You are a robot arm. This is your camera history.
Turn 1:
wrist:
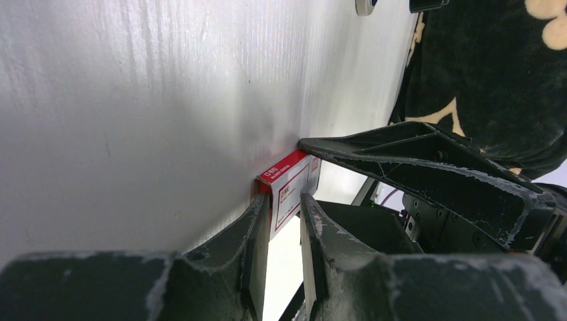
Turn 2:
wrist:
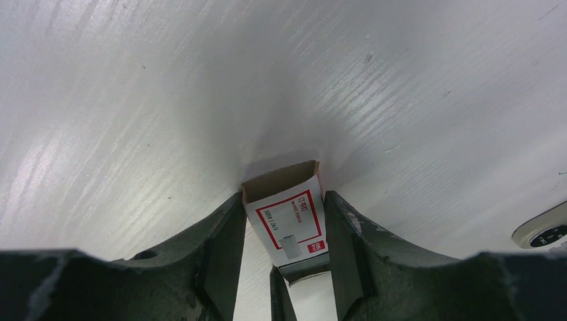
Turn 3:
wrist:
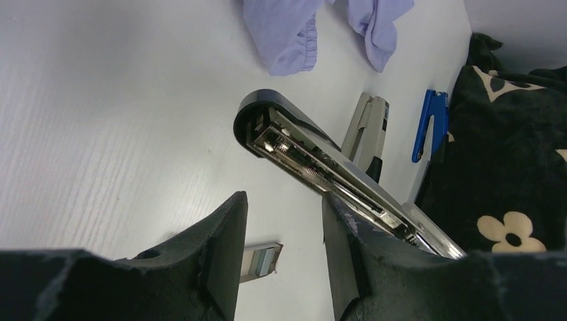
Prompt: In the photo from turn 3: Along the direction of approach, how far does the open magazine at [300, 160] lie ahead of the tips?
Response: approximately 1.2 cm

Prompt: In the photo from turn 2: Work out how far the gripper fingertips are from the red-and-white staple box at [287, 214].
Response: approximately 1.0 cm

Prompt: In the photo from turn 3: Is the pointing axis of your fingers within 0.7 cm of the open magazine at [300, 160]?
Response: no

